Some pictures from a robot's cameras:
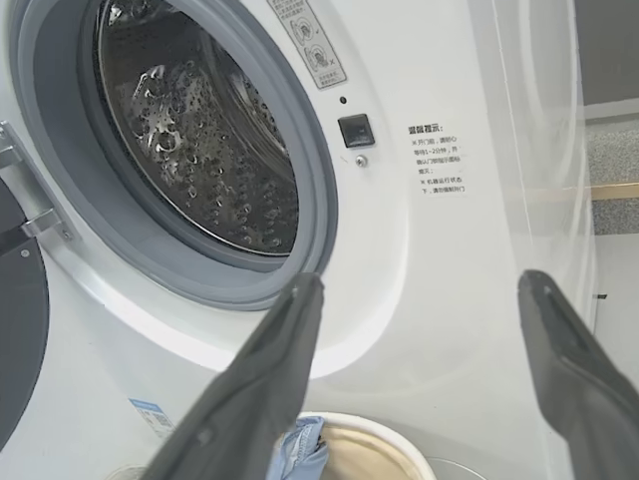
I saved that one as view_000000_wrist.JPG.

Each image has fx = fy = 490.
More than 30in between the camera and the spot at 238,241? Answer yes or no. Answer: no
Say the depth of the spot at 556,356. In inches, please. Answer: 3.1
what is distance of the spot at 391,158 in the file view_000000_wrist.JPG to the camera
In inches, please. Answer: 13.3
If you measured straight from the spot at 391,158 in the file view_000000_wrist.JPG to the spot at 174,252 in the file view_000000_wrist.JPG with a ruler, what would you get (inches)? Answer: 13.2
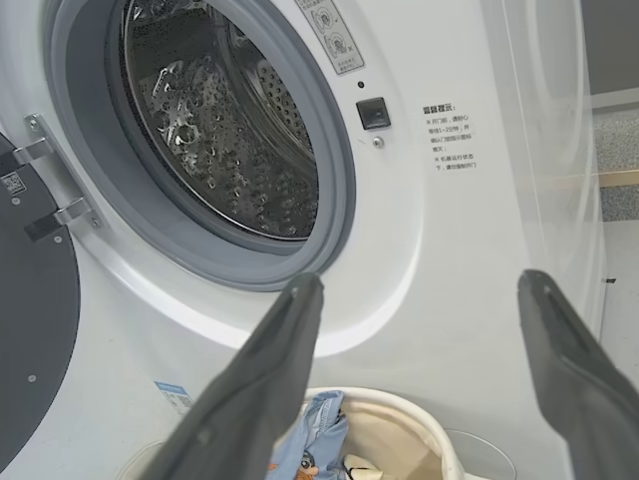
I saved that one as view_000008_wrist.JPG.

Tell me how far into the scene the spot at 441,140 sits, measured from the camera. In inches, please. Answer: 12.8
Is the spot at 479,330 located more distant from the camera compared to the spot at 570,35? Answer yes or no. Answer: no
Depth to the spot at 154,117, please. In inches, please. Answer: 25.1
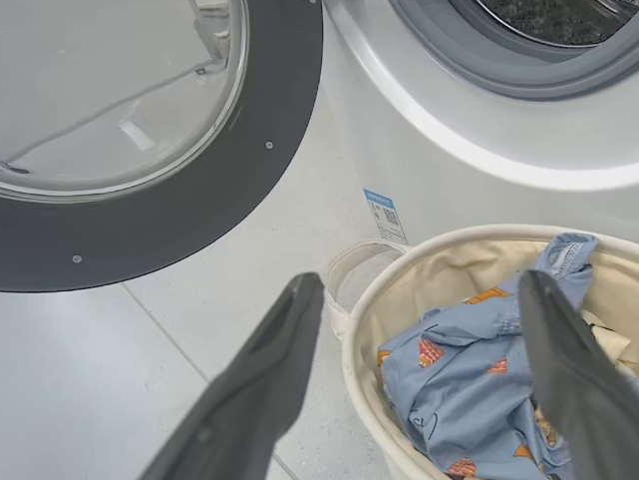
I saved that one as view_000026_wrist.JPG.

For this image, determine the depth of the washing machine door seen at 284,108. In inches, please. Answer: 20.4
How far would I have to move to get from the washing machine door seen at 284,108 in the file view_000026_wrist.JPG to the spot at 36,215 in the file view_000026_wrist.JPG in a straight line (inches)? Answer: 9.2
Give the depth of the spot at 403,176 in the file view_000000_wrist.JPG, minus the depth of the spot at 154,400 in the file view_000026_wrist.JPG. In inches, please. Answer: -16.9
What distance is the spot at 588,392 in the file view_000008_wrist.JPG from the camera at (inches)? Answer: 2.7
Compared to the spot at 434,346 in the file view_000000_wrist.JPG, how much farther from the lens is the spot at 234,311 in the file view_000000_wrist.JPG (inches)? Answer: 6.4
